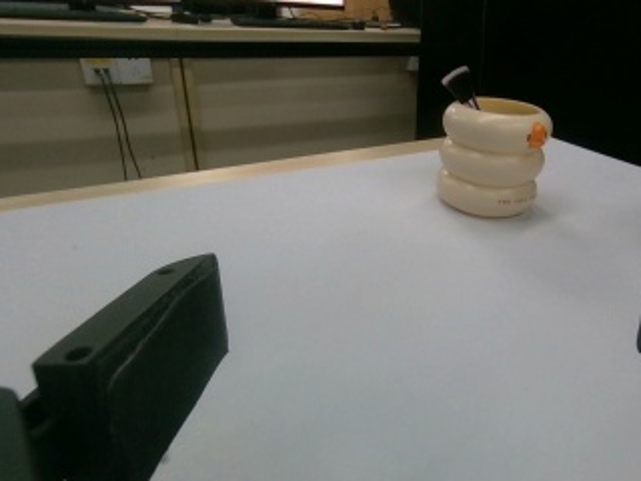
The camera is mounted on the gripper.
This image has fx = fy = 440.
**What depth would a depth sensor at the camera report for the holder? [mm] Just the number.**
393

**Teleop here, how wide is the holder so I can set the jaws? [mm] Just the number.**
97

